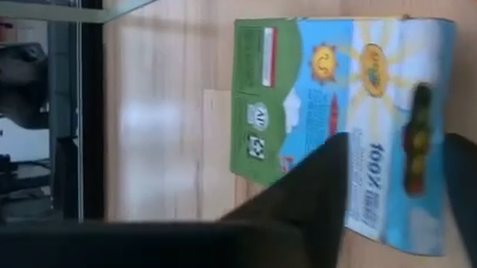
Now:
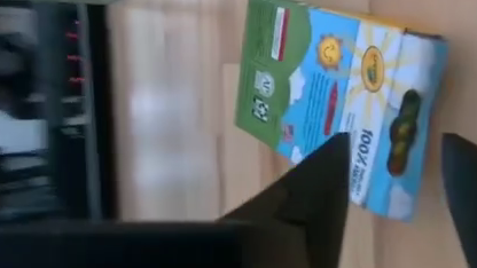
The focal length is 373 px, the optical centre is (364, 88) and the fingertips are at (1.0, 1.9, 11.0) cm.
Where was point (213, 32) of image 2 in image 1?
[198, 55]
